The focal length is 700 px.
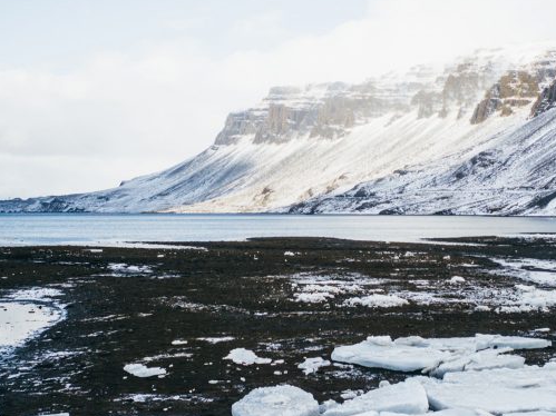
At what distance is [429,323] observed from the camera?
1597 cm

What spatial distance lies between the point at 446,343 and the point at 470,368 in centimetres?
173

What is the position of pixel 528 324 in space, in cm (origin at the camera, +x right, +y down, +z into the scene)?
(578, 268, 1562)

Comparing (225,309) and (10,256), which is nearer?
(225,309)

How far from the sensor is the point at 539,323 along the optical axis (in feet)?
51.7

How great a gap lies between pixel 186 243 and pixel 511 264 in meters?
29.1

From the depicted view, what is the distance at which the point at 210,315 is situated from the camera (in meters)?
17.5

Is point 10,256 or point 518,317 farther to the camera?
point 10,256

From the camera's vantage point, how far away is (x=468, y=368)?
1116cm

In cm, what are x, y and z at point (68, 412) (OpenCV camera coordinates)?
(-282, 277, 958)

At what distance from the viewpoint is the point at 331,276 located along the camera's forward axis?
26.7 metres

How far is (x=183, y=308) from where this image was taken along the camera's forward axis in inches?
732

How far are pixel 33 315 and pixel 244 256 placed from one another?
2036 centimetres

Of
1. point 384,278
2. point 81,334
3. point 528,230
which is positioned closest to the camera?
point 81,334

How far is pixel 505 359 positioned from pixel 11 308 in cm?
1352

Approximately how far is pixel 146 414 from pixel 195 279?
1666 cm

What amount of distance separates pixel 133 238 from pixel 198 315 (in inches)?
1894

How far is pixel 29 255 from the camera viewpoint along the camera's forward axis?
41242 millimetres

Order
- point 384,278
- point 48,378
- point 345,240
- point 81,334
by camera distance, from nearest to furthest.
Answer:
1. point 48,378
2. point 81,334
3. point 384,278
4. point 345,240

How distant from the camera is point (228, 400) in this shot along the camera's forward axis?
32.5 ft

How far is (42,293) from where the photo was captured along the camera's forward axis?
887 inches

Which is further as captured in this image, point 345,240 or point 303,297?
point 345,240

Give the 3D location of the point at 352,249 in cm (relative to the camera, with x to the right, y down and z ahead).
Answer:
(462, 259, 4273)
